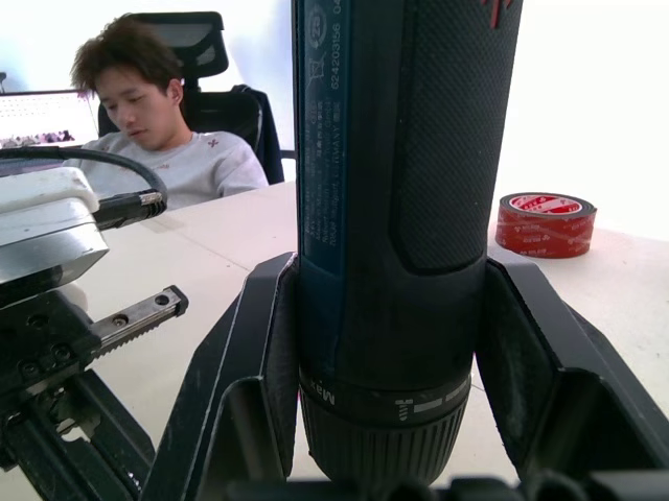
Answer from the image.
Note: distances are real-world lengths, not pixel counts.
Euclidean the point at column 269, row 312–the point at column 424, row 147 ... 1.4 inches
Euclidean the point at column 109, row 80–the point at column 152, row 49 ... 4.5 inches
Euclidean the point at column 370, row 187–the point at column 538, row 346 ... 1.4 inches
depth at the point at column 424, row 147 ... 2.4 inches
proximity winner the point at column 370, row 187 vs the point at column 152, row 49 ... The point at column 370, row 187
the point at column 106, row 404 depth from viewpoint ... 5.6 inches
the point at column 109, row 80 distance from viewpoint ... 34.6 inches
